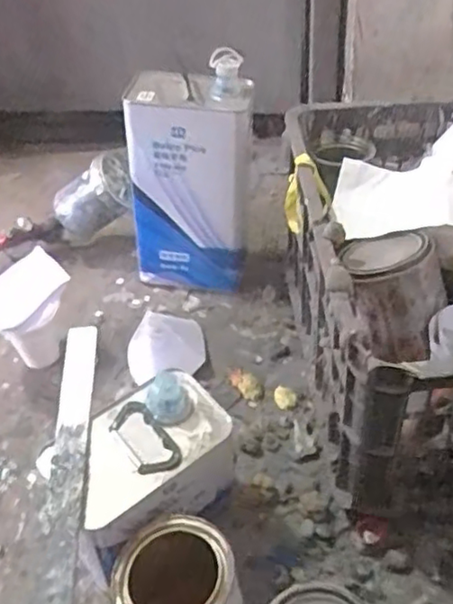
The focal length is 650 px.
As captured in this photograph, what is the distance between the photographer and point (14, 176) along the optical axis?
4.395 feet

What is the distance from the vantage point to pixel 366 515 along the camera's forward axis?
750 mm

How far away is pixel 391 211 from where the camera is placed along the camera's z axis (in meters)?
0.809

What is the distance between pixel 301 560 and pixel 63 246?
65.7cm

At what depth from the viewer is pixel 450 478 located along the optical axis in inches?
28.31

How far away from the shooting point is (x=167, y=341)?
2.978 feet

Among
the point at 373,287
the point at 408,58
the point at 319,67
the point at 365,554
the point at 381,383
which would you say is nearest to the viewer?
the point at 381,383

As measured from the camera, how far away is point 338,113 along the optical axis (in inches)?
35.33

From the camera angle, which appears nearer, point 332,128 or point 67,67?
point 332,128

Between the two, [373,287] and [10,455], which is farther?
[10,455]

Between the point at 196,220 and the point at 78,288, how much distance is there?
244 mm

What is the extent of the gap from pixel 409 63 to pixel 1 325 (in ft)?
2.618

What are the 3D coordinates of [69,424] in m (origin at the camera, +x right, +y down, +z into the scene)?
(-0.157, 0.122, 0.667)

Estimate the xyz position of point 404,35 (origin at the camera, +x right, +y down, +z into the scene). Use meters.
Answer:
(0.297, -0.445, 1.040)

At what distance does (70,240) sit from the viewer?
1142 millimetres

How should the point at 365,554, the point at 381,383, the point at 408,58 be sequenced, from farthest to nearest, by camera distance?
the point at 408,58 → the point at 365,554 → the point at 381,383

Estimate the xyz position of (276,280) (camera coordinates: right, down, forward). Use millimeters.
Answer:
(80, -35, 1033)

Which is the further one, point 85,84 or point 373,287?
point 85,84

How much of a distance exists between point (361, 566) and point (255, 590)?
0.401 ft

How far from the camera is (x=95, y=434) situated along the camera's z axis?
2.216ft

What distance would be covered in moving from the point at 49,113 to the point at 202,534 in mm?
1019

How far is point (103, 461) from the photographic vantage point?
65.8cm

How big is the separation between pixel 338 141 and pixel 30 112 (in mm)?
753
